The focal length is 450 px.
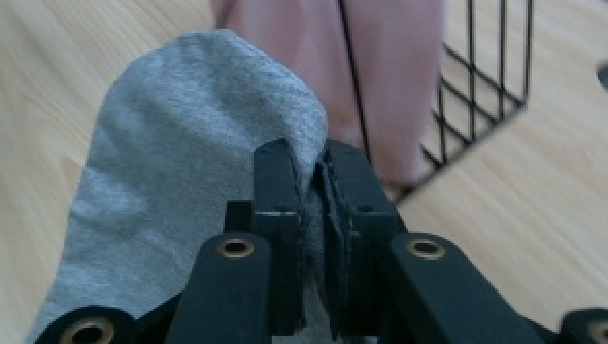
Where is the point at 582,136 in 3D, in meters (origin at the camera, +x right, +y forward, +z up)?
(0.199, 0.337, 0.026)

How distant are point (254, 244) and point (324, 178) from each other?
30 mm

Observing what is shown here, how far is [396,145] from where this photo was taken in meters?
0.265

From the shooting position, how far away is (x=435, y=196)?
297 mm

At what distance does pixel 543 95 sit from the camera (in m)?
0.356

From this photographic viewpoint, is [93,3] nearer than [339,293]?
No

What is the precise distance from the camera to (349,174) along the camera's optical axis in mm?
93

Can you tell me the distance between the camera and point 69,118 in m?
0.304

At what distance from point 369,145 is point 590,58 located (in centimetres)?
24.4

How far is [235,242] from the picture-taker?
2.82 inches

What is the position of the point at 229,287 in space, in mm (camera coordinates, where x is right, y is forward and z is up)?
(-10, 61, -16)

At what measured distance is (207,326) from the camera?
0.054 meters

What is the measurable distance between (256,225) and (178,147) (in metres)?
0.081

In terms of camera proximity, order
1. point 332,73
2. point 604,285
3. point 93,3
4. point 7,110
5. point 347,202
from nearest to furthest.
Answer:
1. point 347,202
2. point 332,73
3. point 604,285
4. point 7,110
5. point 93,3

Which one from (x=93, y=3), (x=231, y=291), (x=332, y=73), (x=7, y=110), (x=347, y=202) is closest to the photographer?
(x=231, y=291)

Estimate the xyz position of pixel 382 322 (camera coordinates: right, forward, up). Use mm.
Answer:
(13, 79, -26)

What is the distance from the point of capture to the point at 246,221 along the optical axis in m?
0.089

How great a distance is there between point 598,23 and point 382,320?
0.443 m

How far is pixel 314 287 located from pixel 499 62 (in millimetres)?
337

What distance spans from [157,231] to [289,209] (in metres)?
0.108

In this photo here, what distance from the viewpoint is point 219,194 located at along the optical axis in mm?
142

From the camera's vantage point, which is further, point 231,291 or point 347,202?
point 347,202

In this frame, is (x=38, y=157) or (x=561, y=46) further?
(x=561, y=46)
